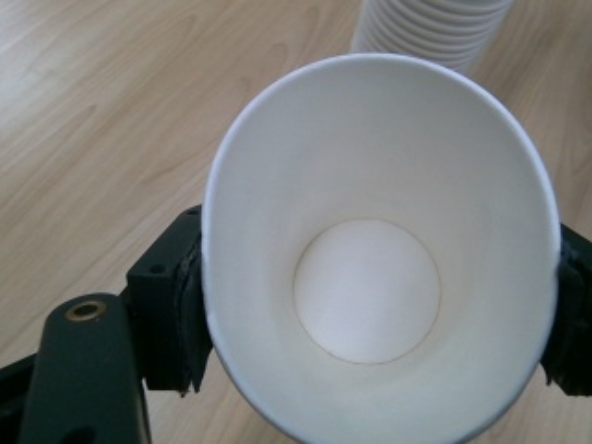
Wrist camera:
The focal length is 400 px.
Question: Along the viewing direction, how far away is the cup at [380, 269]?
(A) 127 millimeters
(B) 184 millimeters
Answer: A

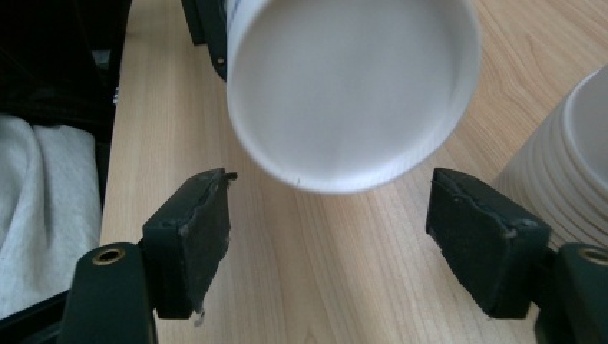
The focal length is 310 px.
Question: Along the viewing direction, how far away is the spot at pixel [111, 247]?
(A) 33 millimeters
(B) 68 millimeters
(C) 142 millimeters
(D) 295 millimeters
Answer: B

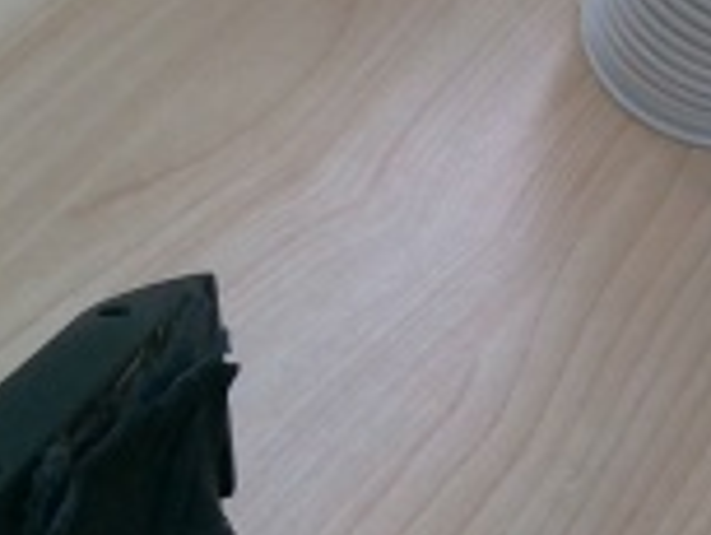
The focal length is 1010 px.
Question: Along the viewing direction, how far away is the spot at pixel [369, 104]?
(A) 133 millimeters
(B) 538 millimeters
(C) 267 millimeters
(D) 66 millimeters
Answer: C

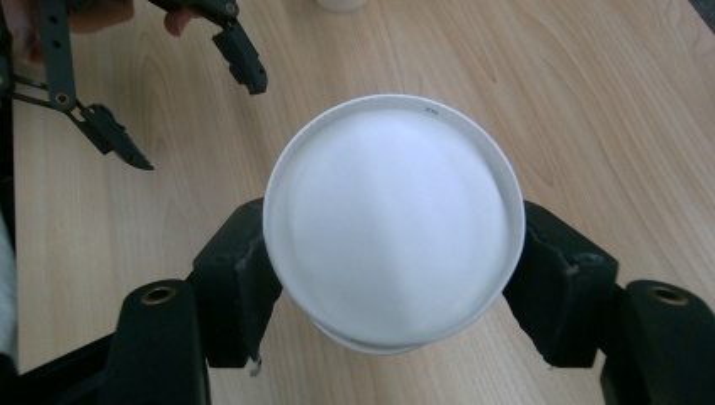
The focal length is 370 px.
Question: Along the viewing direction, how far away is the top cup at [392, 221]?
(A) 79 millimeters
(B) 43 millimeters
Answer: A

